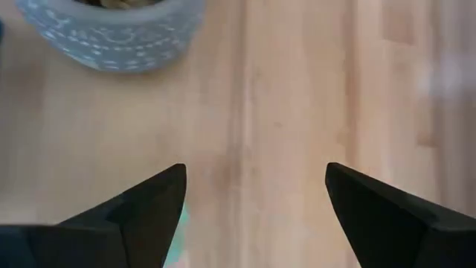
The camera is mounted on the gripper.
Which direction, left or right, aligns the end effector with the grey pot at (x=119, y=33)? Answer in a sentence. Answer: In the photo, the grey pot at (x=119, y=33) is found to the left of the gripper.
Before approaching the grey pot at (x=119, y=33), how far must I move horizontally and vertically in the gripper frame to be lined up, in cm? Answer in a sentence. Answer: To center the grey pot at (x=119, y=33) on the tool axis, the gripper moves 6.3 cm left and 6.0 cm up.
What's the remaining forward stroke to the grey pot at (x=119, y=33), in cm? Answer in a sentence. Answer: Projected onto the approach axis, the distance from the fingertips to the grey pot at (x=119, y=33) comes to 1.9 cm.
